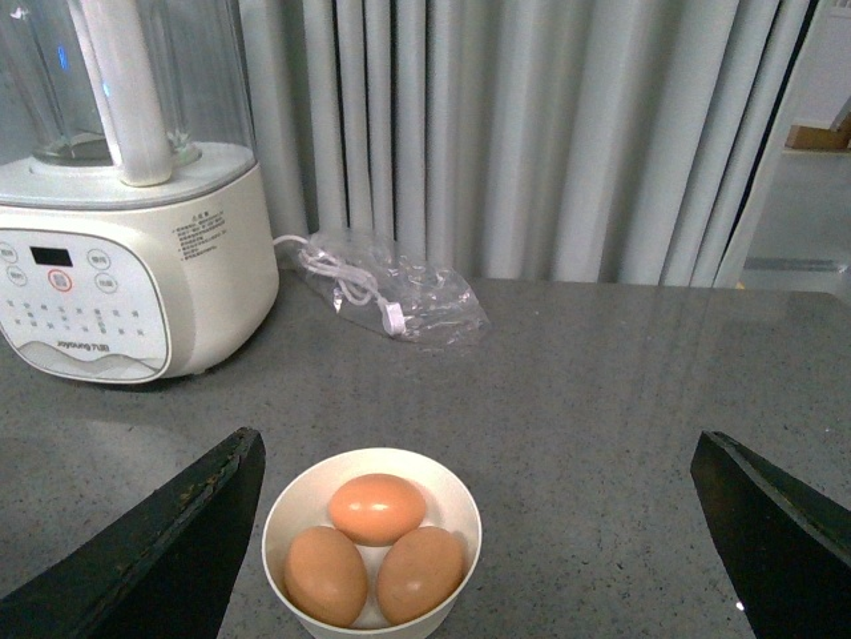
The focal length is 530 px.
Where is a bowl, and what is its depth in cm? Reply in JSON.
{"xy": [299, 509], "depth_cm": 30.7}
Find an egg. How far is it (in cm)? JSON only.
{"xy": [376, 506], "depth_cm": 30.5}
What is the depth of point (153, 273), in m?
0.382
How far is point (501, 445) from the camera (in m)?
0.410
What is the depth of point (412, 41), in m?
0.510
